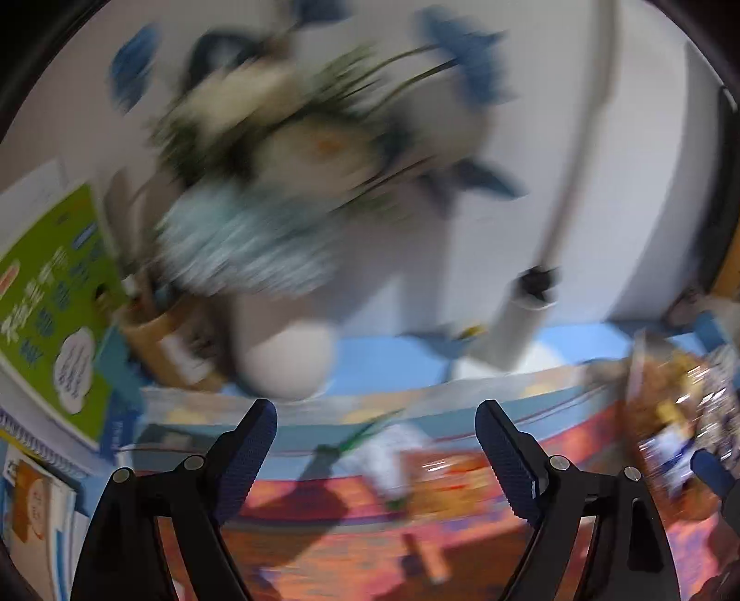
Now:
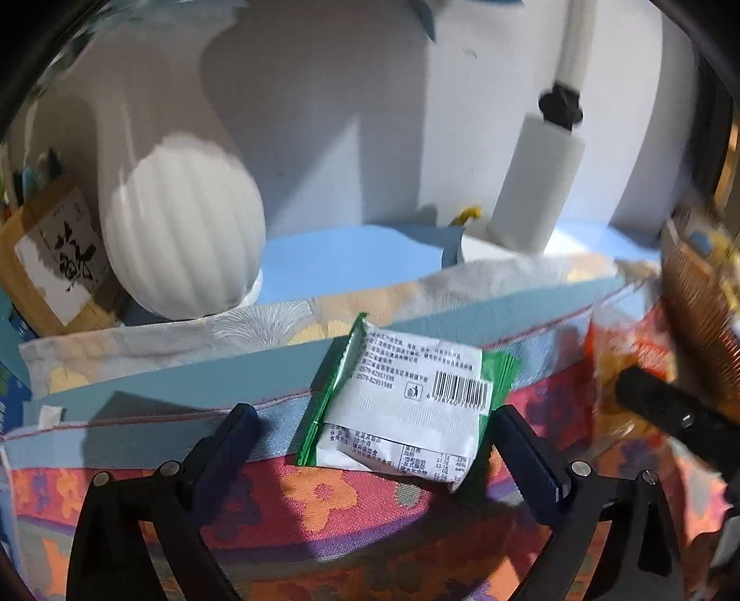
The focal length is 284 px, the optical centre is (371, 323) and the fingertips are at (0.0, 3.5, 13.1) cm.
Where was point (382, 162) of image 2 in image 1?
[414, 299]
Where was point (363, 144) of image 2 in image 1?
[401, 285]
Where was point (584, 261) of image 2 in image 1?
[551, 374]
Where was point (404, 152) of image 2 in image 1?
[430, 293]
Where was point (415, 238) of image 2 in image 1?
[432, 347]
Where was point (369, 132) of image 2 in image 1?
[404, 280]
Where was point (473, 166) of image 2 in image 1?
[480, 300]
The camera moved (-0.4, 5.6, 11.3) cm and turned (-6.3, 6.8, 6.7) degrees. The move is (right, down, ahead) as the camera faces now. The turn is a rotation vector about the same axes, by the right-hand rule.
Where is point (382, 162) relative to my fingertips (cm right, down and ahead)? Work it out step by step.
Same point in image 1: (414, 299)
Lens distortion: too large to triangulate
Estimated depth: about 18.5 cm
Right of the camera: about 0.8 cm
Down from the camera: about -11.9 cm
From the fingertips = (right, down, depth) - fingertips = (0.8, -11.9, 18.5) - (0.0, 3.5, 13.1) = (0.8, -15.4, 5.4) cm
Is that point where the fingertips would close? no
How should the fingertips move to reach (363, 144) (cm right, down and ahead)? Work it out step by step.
Same point in image 1: (401, 285)
Lens distortion: too large to triangulate
Estimated depth: about 17.0 cm
Right of the camera: about -0.6 cm
Down from the camera: about -12.5 cm
From the fingertips = (right, down, depth) - fingertips = (-0.6, -12.5, 17.0) - (0.0, 3.5, 13.1) = (-0.6, -16.0, 3.9) cm
Is that point where the fingertips would close? no
